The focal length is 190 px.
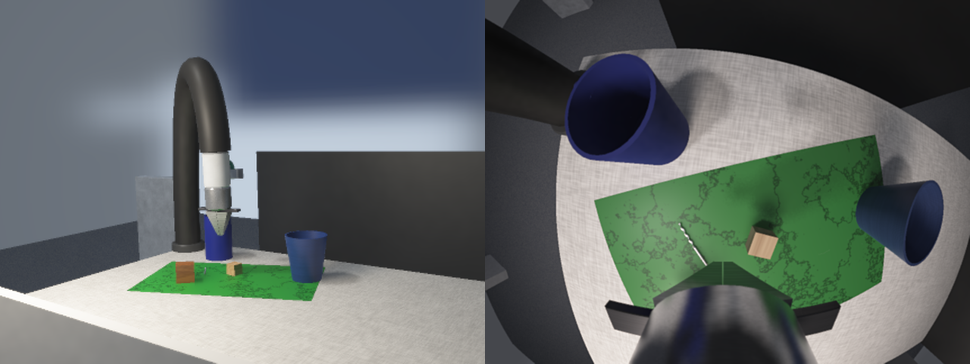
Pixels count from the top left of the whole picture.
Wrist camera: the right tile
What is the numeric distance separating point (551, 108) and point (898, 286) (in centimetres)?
57.4

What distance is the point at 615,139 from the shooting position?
15.1 cm

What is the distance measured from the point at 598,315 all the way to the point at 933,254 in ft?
2.14

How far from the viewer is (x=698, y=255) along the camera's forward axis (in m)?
0.20

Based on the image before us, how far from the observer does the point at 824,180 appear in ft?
0.67

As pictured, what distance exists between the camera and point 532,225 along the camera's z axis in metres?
1.03

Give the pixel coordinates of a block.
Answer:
(761, 243)

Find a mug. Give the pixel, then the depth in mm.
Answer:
(620,111), 153 mm

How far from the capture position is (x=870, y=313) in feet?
0.73

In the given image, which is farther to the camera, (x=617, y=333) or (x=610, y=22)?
(x=610, y=22)

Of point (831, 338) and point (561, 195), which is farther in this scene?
point (831, 338)

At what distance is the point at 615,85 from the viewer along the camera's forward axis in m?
0.12

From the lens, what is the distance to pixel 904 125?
20.4 cm

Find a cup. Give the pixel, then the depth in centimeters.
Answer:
[893,214], 13.3 centimeters

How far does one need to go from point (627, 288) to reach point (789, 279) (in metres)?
0.21

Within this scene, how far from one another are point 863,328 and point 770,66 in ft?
1.52

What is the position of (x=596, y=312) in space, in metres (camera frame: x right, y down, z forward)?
(-0.212, 0.211, 0.209)

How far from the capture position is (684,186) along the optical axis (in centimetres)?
20.1

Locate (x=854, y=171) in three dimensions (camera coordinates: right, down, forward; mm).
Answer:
(158, -14, 205)

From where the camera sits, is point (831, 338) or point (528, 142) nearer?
point (831, 338)
